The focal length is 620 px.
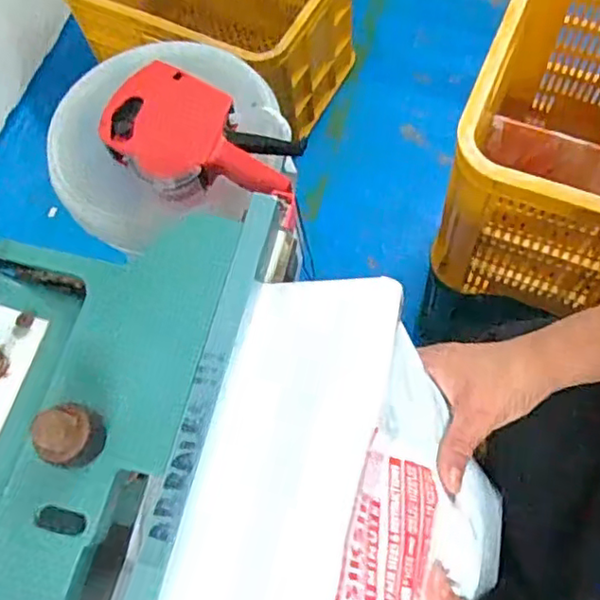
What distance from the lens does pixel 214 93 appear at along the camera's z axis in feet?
2.14

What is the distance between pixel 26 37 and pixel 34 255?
1074 millimetres

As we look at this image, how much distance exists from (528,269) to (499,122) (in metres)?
0.19

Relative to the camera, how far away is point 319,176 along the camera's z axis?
1296 mm

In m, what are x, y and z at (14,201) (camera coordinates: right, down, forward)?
(-0.578, -0.204, 1.263)

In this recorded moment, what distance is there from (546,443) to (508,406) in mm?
53

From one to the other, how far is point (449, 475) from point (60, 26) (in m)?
1.26

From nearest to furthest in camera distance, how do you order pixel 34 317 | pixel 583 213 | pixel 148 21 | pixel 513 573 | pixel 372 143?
pixel 34 317 < pixel 513 573 < pixel 583 213 < pixel 148 21 < pixel 372 143

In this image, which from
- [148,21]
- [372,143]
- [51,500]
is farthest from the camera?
[372,143]

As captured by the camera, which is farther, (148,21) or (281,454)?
(148,21)

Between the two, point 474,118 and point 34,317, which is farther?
point 474,118

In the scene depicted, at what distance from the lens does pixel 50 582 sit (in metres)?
0.34

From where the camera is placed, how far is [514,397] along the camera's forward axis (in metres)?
0.42

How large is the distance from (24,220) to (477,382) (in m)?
1.09

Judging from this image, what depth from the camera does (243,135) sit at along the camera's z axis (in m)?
0.64

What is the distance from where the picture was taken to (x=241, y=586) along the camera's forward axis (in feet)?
1.26

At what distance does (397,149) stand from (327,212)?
21.9 centimetres

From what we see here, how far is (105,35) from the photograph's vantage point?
115.8cm

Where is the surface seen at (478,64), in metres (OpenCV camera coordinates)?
(0.412, -0.544, 1.372)

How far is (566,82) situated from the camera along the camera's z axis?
2.851ft

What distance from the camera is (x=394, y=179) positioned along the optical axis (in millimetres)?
1319

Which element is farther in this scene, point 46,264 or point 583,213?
point 583,213

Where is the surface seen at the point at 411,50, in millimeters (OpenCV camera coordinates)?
(261, -585, 1393)
